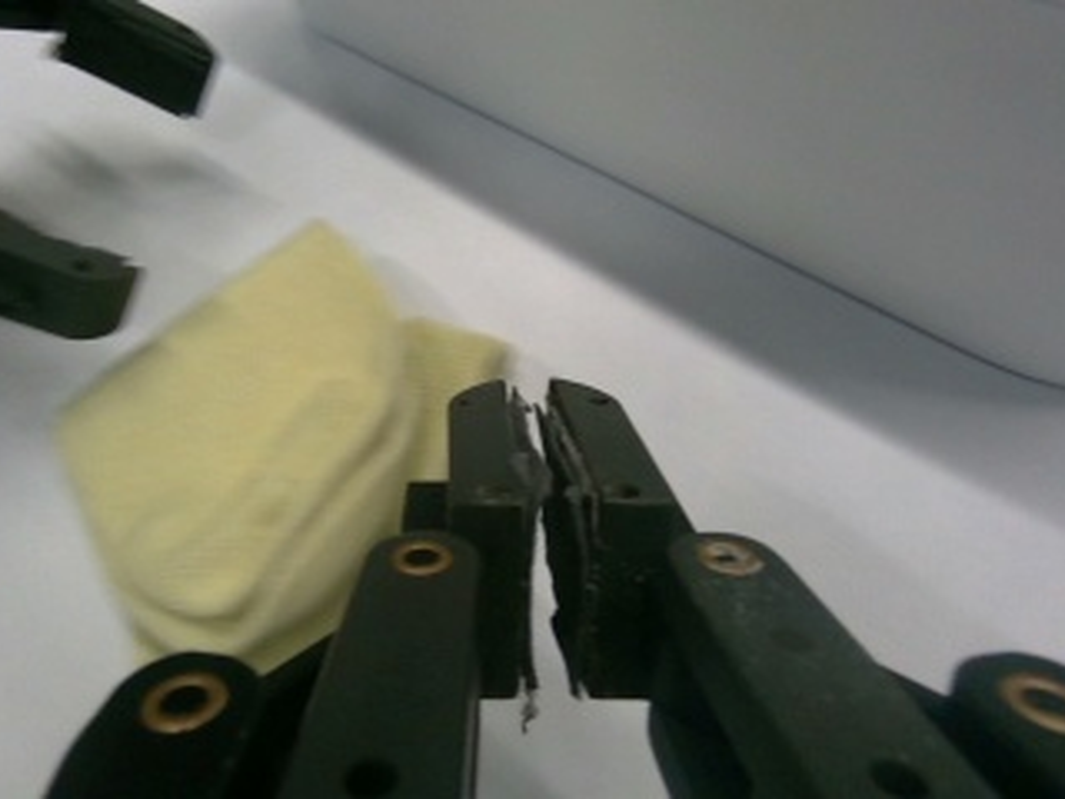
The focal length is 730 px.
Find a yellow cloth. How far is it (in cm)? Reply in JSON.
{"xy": [247, 441], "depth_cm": 15.2}
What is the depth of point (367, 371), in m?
0.154
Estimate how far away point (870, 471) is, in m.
0.147
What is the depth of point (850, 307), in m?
0.168
